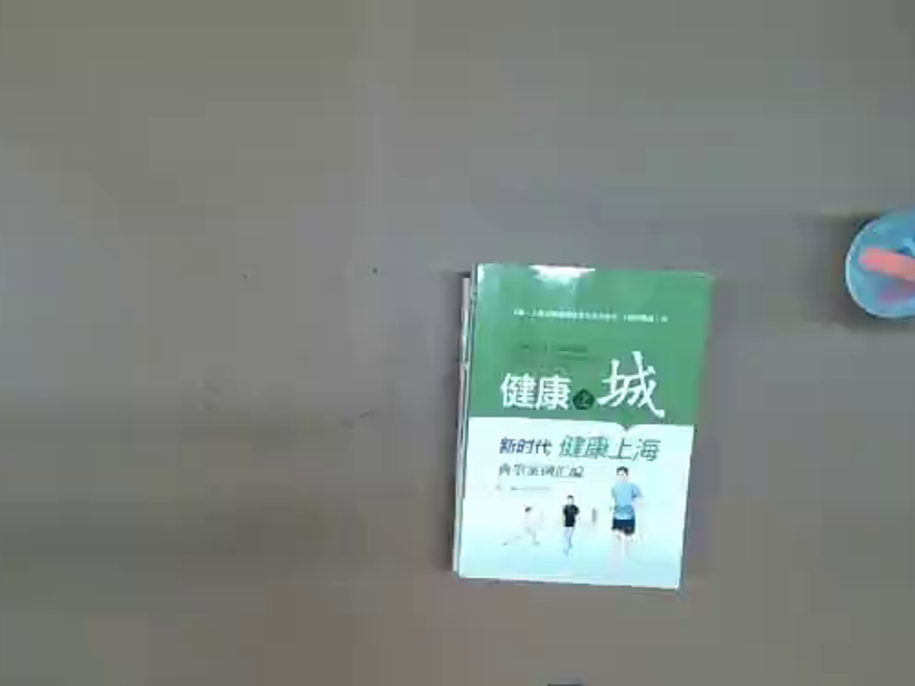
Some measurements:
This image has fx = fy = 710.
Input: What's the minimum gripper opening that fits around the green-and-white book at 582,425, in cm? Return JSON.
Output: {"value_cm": 18.0}
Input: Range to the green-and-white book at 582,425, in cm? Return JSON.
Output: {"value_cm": 53.5}
